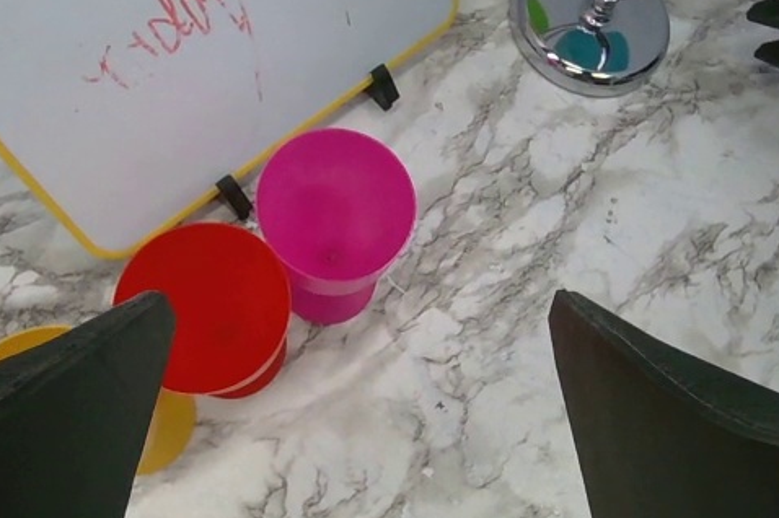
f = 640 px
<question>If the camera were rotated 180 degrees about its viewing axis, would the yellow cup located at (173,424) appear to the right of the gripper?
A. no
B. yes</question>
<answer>B. yes</answer>
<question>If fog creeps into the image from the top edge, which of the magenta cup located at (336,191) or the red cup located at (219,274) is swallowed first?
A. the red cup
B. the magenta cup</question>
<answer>B. the magenta cup</answer>
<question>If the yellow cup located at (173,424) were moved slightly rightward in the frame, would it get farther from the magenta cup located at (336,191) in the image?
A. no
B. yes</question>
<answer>A. no</answer>
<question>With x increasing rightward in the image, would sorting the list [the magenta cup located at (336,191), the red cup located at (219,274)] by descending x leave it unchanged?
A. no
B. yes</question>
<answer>B. yes</answer>
